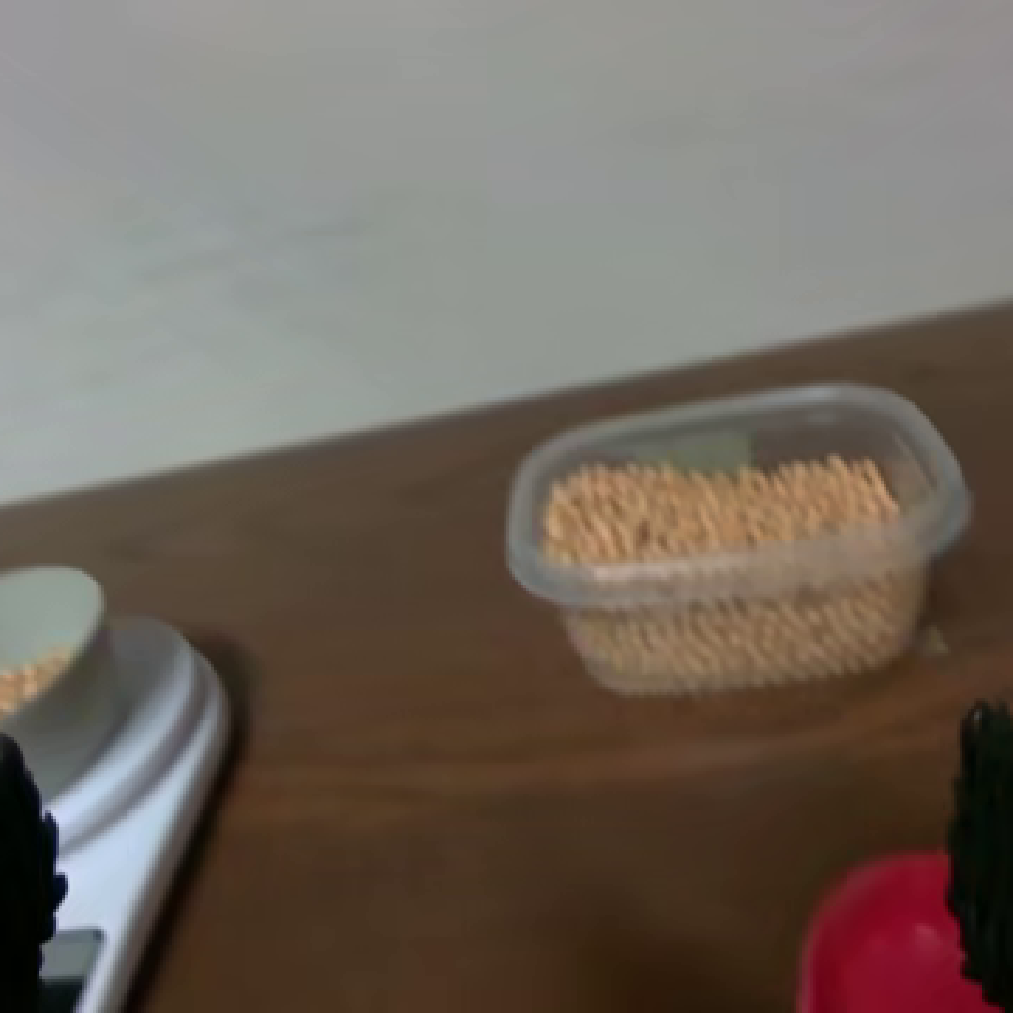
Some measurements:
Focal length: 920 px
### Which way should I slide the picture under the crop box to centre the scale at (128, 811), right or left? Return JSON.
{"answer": "right"}

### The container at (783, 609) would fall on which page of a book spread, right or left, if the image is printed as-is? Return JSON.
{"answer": "right"}

